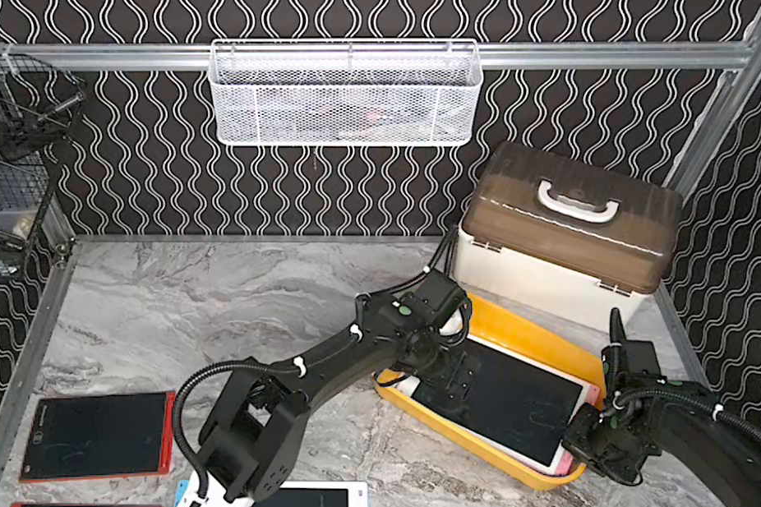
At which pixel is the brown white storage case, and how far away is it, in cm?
(569, 239), 99.2 cm
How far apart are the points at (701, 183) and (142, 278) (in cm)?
103.9
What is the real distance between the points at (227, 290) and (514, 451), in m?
0.58
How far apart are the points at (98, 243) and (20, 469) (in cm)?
48.3
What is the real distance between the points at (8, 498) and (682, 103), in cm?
124.4
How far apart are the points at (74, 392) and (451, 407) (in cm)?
61.3
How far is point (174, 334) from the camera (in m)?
1.09
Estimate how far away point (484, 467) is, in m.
0.92
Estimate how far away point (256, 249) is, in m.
1.21
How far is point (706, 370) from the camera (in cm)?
109.0
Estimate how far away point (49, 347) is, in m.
1.07
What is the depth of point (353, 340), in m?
0.70
